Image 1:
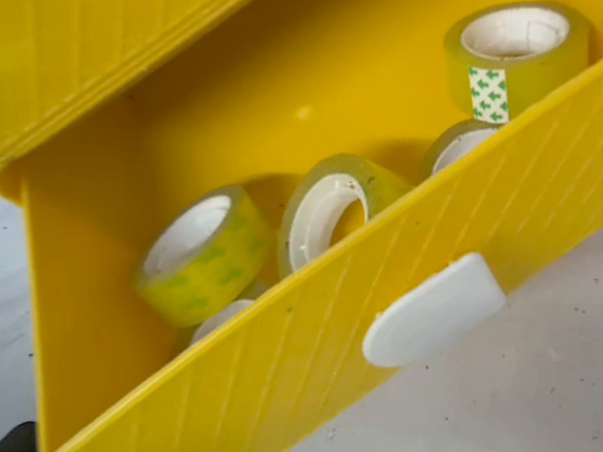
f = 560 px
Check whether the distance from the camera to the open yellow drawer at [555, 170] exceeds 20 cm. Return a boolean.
False
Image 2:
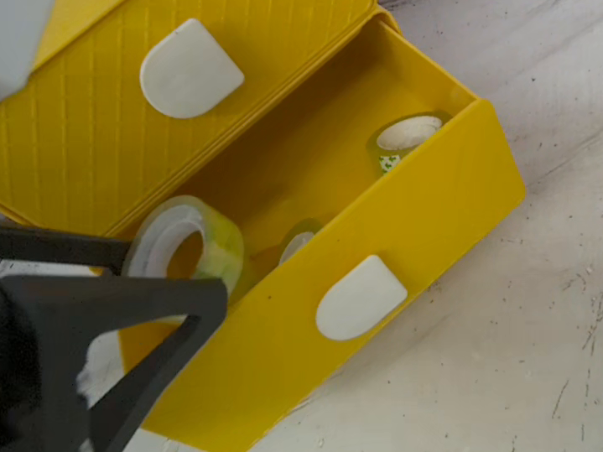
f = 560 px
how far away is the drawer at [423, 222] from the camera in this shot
About 24.0 cm.
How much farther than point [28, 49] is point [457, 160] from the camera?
About 8.4 cm.
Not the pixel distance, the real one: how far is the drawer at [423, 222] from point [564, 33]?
About 26.8 cm.
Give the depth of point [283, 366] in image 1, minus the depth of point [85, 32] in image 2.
-10.4 cm.
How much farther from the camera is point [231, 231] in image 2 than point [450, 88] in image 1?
5.6 cm.
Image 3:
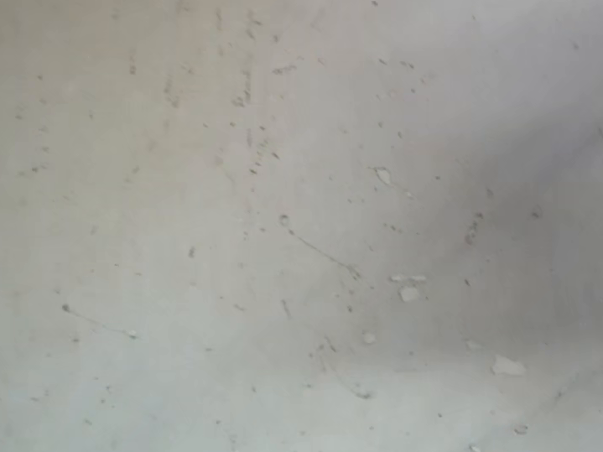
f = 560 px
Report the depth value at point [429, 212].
About 17.4 cm.
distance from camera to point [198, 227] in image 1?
About 21.7 cm.
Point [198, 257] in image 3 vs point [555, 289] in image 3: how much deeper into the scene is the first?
About 4.9 cm.
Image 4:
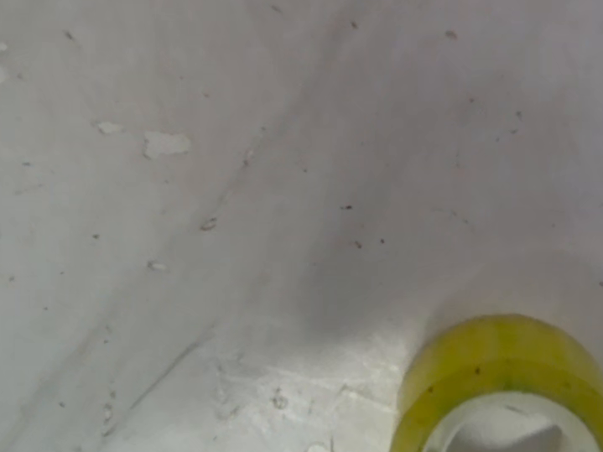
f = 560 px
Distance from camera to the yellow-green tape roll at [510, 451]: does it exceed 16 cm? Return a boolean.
False
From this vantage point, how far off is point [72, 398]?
About 14.6 cm.
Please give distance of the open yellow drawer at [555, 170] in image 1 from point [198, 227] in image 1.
About 13.2 cm.
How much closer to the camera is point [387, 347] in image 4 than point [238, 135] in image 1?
12.8 cm.
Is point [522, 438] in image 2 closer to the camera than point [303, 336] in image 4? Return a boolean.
False
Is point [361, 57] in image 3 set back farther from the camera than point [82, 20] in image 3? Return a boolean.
False
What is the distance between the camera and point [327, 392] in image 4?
About 12.9 cm.
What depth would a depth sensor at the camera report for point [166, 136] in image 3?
About 21.3 cm.
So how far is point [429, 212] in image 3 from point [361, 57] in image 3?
About 5.4 cm.
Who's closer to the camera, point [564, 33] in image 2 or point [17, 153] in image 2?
Point [17, 153] in image 2.
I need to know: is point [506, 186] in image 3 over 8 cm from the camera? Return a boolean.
True
